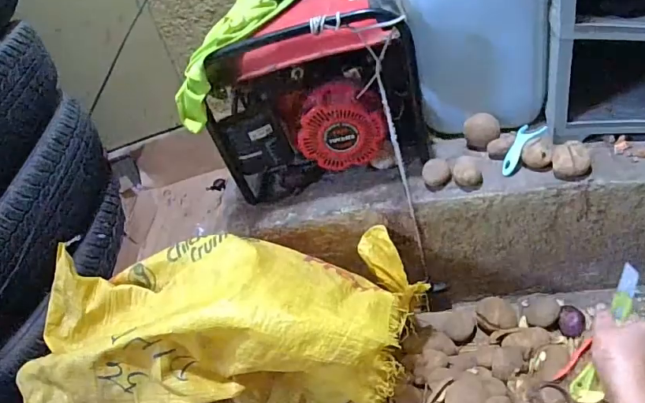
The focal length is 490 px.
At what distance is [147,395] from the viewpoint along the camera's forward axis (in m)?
0.70

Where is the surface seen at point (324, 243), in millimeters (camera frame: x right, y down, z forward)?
(4, 80, 922)

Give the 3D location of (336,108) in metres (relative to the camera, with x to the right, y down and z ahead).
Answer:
(0.018, -0.155, 0.814)

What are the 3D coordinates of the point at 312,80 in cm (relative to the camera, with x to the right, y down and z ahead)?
(-2.7, -21.0, 83.5)

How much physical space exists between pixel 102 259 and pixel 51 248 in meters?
0.15

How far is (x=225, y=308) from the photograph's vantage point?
2.180 feet

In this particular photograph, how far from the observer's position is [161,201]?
1.40 meters

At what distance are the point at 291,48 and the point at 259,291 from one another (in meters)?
0.36

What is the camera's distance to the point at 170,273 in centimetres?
85.8

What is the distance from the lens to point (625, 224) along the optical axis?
31.00 inches

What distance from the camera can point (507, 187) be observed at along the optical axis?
0.80 metres

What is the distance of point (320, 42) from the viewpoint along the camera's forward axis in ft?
2.33

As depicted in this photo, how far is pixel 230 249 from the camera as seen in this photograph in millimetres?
786

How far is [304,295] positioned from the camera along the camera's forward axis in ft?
2.32
